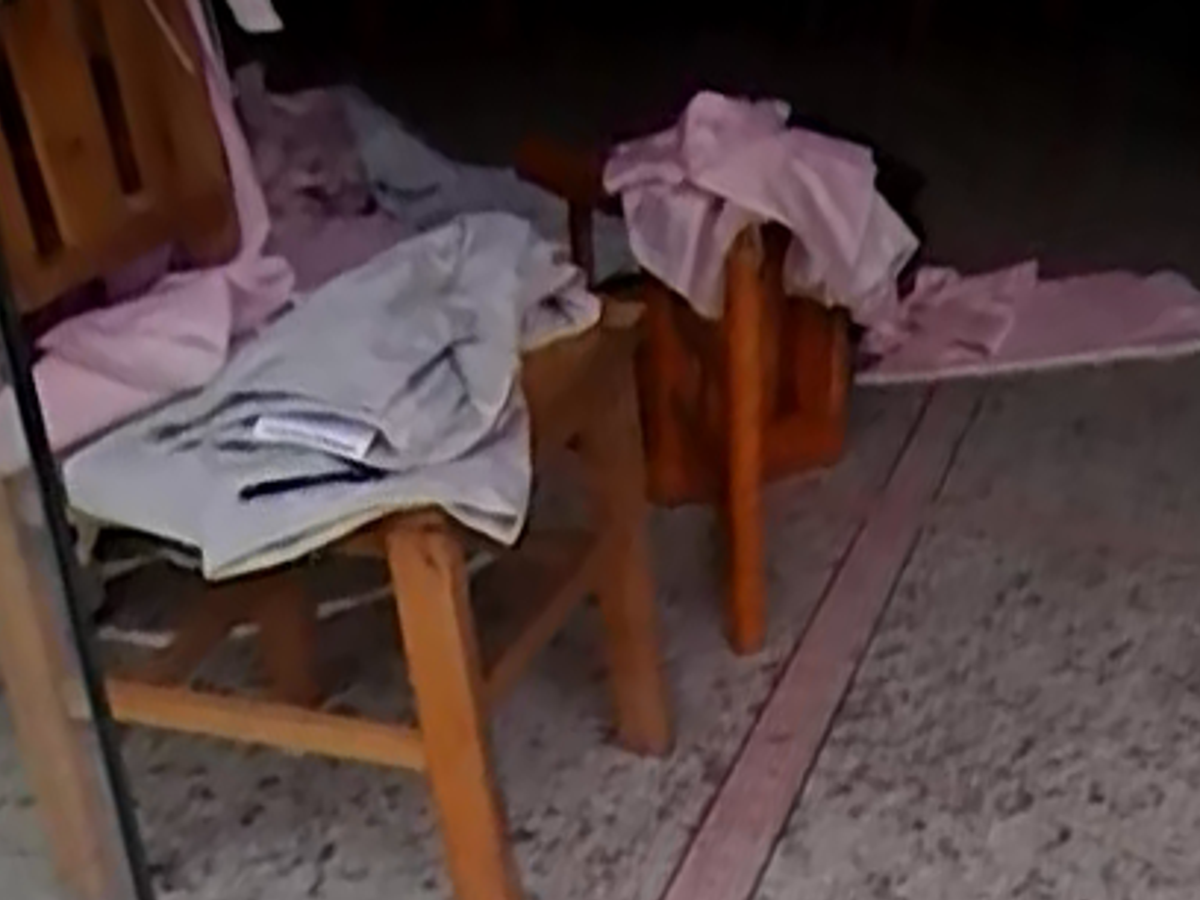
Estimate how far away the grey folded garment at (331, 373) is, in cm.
116.3
